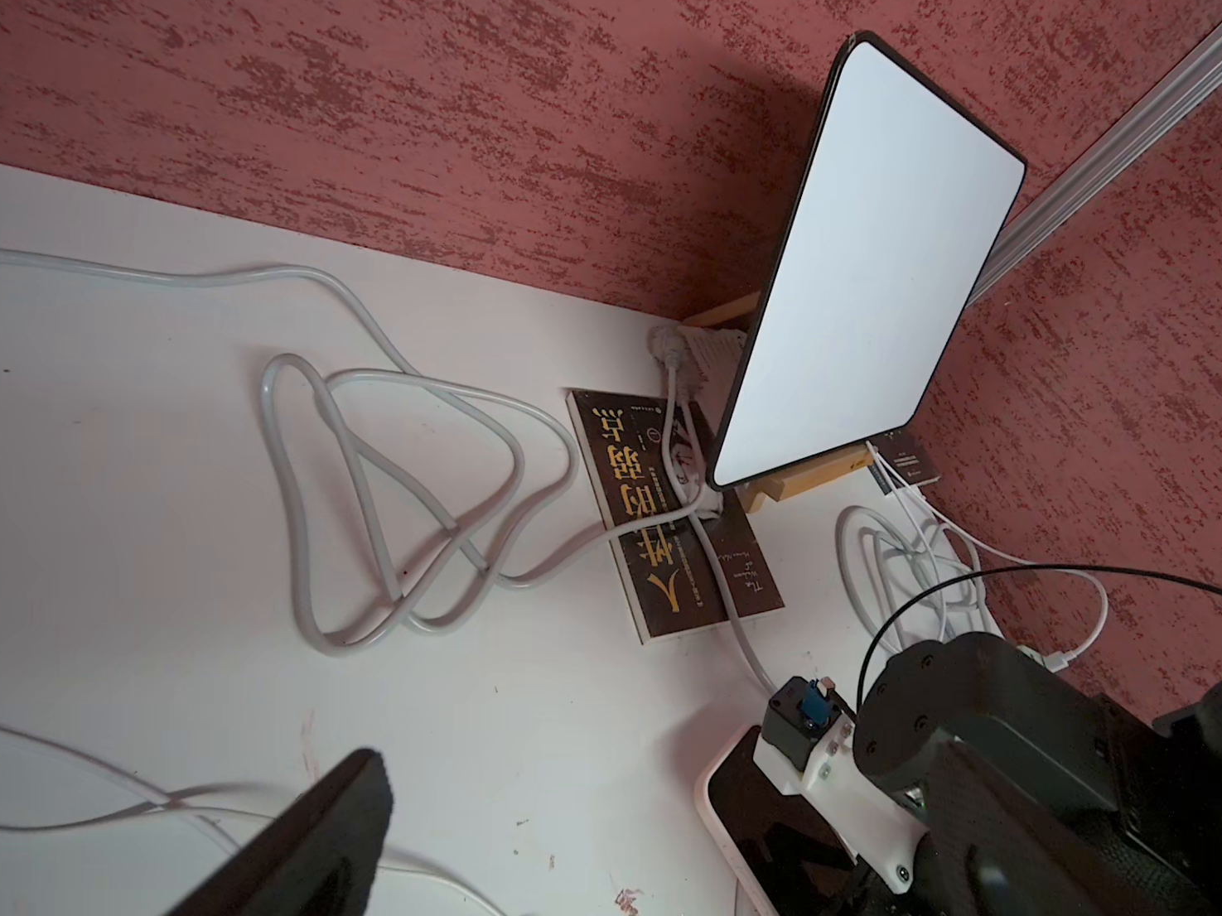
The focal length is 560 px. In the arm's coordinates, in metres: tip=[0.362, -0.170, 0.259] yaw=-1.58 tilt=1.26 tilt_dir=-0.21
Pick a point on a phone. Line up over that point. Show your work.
Phone: pixel (789, 857)
Going straight down, the gripper lands at: (375, 909)
Error right in the picture ≈ 0.216 m
Error up in the picture ≈ 0.029 m
Picture right, in the arm's axes = (cos(yaw), sin(yaw)) = (cos(-1.58), sin(-1.58)) = (-0.009, -1.000)
Picture up, in the arm's axes = (-sin(yaw), cos(yaw)) = (1.000, -0.009)
Move = error right × picture right + error up × picture up = 0.216 × (-0.009, -1.000) + 0.029 × (1.000, -0.009) = (0.027, -0.216) m
Target = tip + move = (0.362, -0.170) + (0.027, -0.216) = (0.389, -0.386) m
Length of the move = √(0.027² + (-0.216)²) = 0.218 m
Already lined up (within 0.02 m)? 0.218 ≥ 0.02, so no
